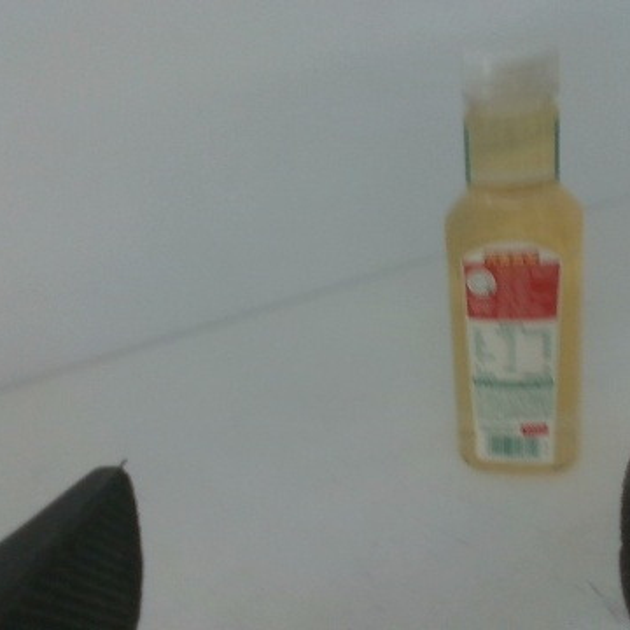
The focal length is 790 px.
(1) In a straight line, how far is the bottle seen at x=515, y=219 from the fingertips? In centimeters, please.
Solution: 24.0 centimeters
